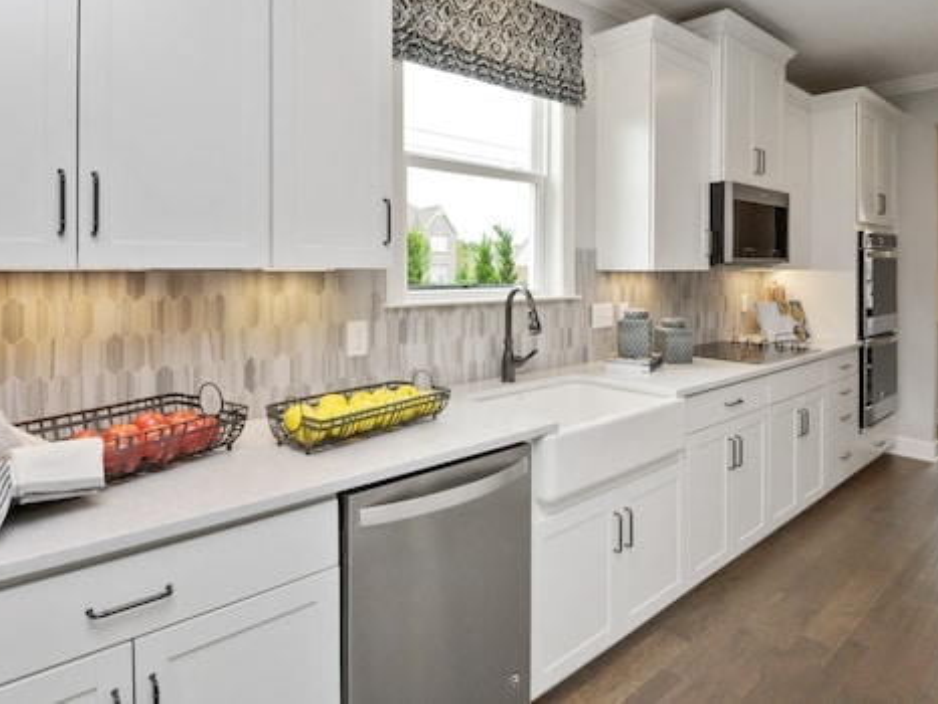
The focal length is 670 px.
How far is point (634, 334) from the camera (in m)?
2.928
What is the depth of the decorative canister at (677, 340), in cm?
309.0
